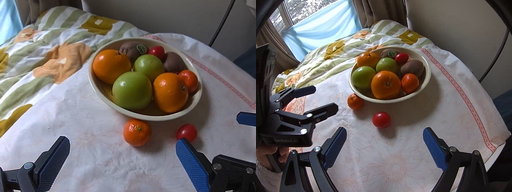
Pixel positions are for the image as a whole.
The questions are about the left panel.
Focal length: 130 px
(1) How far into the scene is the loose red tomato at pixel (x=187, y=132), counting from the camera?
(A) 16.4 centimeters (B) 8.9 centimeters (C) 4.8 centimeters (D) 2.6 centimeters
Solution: (A)
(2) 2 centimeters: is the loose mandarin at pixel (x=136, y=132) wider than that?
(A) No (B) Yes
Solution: (B)
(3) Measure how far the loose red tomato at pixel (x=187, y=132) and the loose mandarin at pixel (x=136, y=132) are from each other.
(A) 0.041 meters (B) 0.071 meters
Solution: (B)
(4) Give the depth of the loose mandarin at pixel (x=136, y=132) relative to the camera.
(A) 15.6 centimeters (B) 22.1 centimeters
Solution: (A)
